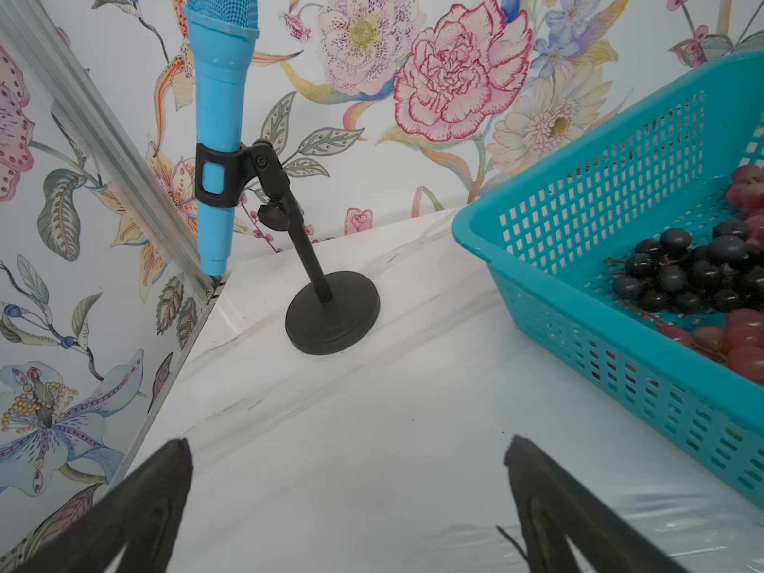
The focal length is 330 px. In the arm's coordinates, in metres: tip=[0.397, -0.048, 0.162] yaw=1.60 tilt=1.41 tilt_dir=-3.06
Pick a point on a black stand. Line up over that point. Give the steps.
Black stand: pixel (332, 313)
Going straight down, the gripper lands: below the picture
Offset right in the picture ≈ -0.061 m
Offset up in the picture ≈ 0.212 m
Picture right, in the arm's axes = (cos(yaw), sin(yaw)) = (cos(1.60), sin(1.60)) = (-0.029, 1.000)
Picture up, in the arm's axes = (-sin(yaw), cos(yaw)) = (-1.000, -0.029)
Move = offset right × picture right + offset up × picture up = -0.061 × (-0.029, 1.000) + 0.212 × (-1.000, -0.029) = (-0.210, -0.067) m
Goal = tip + move = (0.397, -0.048) + (-0.210, -0.067) = (0.187, -0.115) m
Distance to move = √((-0.210)² + (-0.067)²) = 0.220 m
Already lined up (within 0.02 m)? 0.220 ≥ 0.02, so no
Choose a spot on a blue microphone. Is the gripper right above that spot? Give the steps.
Blue microphone: pixel (221, 90)
Going straight down, the gripper lands: below the picture
Offset right in the picture ≈ -0.071 m
Offset up in the picture ≈ 0.215 m
Picture right, in the arm's axes = (cos(yaw), sin(yaw)) = (cos(1.60), sin(1.60)) = (-0.029, 1.000)
Picture up, in the arm's axes = (-sin(yaw), cos(yaw)) = (-1.000, -0.029)
Move = offset right × picture right + offset up × picture up = -0.071 × (-0.029, 1.000) + 0.215 × (-1.000, -0.029) = (-0.213, -0.077) m
Goal = tip + move = (0.397, -0.048) + (-0.213, -0.077) = (0.184, -0.125) m
Distance to move = √((-0.213)² + (-0.077)²) = 0.226 m
Lined up (within 0.02 m)? 0.226 ≥ 0.02, so no
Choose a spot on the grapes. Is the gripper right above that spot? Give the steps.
Grapes: pixel (721, 272)
Going straight down, the gripper lands: below the picture
Offset right in the picture ≈ 0.235 m
Offset up in the picture ≈ 0.136 m
Picture right, in the arm's axes = (cos(yaw), sin(yaw)) = (cos(1.60), sin(1.60)) = (-0.029, 1.000)
Picture up, in the arm's axes = (-sin(yaw), cos(yaw)) = (-1.000, -0.029)
Move = offset right × picture right + offset up × picture up = 0.235 × (-0.029, 1.000) + 0.136 × (-1.000, -0.029) = (-0.143, 0.231) m
Goal = tip + move = (0.397, -0.048) + (-0.143, 0.231) = (0.254, 0.183) m
Distance to move = √((-0.143)² + 0.231²) = 0.272 m
Lined up (within 0.02 m)? 0.272 ≥ 0.02, so no
